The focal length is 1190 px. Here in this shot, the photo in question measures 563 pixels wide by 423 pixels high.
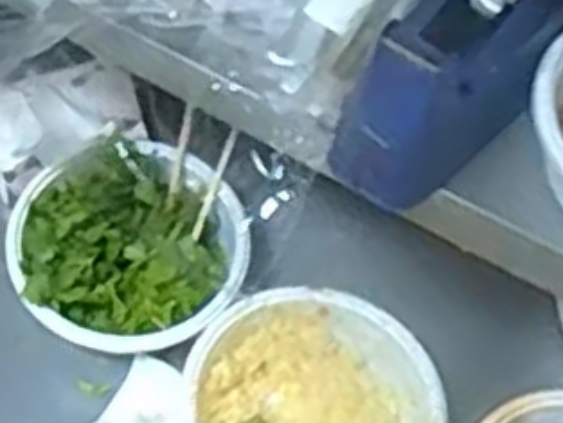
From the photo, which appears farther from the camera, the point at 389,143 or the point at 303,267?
the point at 303,267

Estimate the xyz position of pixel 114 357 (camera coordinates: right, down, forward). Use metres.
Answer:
(-0.122, 0.107, 0.873)

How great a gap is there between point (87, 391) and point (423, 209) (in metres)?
0.29

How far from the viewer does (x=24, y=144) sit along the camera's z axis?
88.5 cm

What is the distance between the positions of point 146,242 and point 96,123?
108mm

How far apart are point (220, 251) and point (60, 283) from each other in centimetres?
12.3

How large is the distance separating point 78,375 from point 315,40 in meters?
0.32

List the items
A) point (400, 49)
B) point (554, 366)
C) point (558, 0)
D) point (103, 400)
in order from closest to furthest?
point (400, 49) → point (558, 0) → point (103, 400) → point (554, 366)

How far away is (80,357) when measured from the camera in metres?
0.87

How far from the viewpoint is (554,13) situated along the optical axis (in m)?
0.68

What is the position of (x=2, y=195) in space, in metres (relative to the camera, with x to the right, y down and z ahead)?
(-0.211, -0.012, 0.892)

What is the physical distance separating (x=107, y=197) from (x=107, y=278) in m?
0.06

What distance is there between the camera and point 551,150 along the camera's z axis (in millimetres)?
677

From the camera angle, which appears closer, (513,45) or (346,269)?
(513,45)

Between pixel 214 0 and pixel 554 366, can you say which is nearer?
pixel 214 0

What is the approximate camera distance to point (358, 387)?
857 millimetres

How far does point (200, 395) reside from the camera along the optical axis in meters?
0.84

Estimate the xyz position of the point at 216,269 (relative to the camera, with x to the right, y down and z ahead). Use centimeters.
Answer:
(-4.7, 4.2, 87.9)

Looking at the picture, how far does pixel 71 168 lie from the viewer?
35.00 inches

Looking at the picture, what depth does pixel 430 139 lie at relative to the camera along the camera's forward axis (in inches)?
25.27

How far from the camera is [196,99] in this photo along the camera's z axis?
0.69 metres

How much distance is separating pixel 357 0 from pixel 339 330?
26.8 cm

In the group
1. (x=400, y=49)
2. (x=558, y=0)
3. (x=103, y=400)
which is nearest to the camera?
(x=400, y=49)
